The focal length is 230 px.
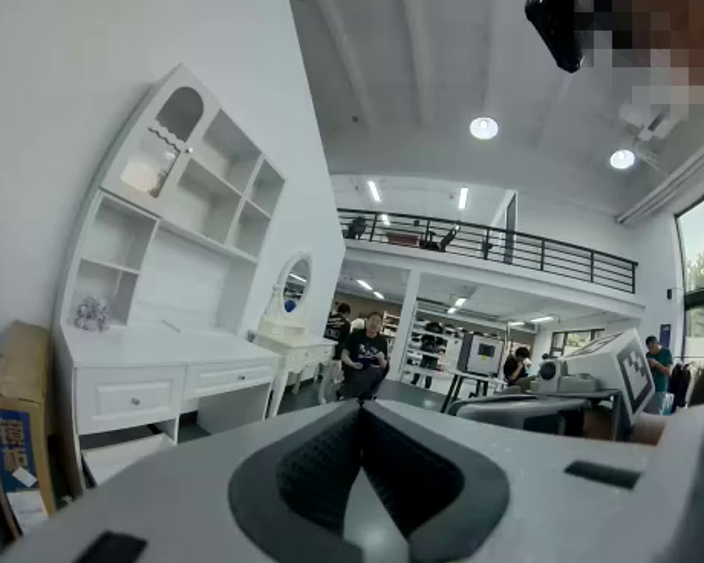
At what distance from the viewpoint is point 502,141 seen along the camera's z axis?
4.09m

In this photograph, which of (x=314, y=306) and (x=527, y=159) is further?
(x=527, y=159)

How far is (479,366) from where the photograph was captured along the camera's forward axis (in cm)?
242.1

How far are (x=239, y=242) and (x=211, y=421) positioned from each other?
1.28m

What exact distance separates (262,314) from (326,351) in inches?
30.82

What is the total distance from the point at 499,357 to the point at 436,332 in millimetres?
2080

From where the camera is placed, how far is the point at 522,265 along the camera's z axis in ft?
13.68

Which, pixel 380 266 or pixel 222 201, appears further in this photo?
pixel 380 266

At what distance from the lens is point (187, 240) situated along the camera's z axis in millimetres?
1205

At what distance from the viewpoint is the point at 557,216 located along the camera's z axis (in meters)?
4.28

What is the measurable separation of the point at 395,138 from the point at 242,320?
5.15 meters

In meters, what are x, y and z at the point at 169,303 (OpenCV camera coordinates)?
(-1.071, 0.122, 1.149)

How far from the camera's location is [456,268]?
14.885 ft

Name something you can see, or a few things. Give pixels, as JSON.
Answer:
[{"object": "open drawer", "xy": [123, 450]}]

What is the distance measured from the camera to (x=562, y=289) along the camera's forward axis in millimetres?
3689

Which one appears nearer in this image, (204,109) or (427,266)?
(204,109)

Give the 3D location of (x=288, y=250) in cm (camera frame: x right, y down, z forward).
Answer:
(-60.6, -30.2, 216.1)

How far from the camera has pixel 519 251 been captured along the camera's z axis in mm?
4212
